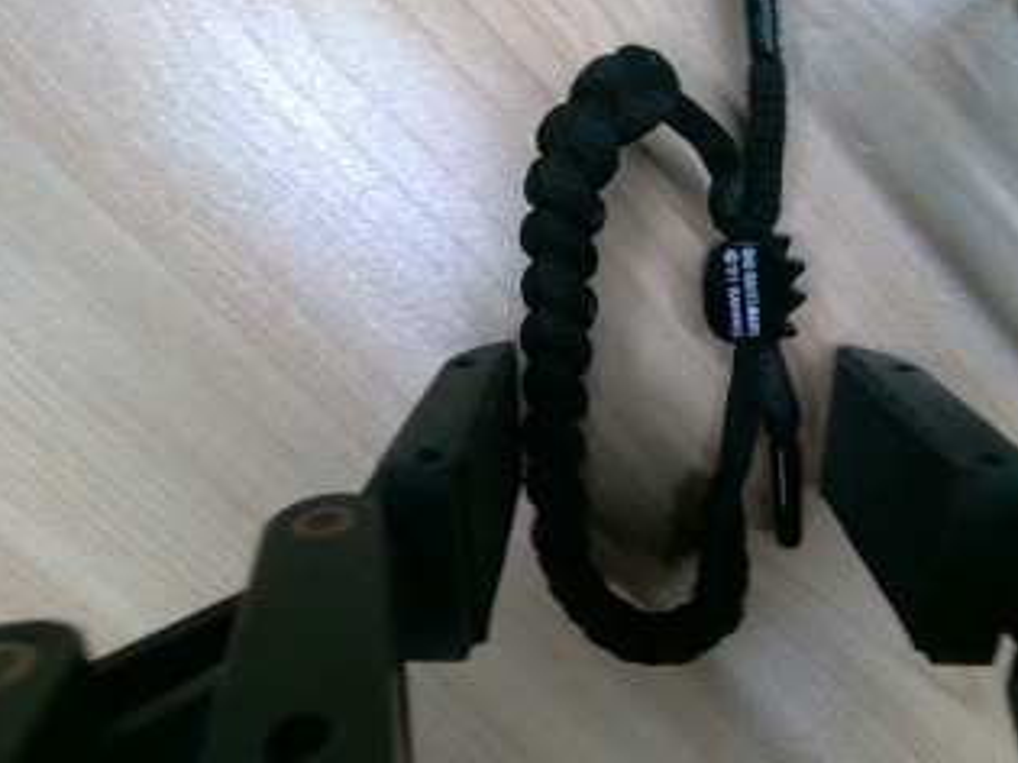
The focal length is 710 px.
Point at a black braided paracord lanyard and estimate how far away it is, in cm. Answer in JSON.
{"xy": [628, 98], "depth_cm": 7.3}
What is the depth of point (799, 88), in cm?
9.4
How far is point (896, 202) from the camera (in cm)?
9.7
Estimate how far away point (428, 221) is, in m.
0.102
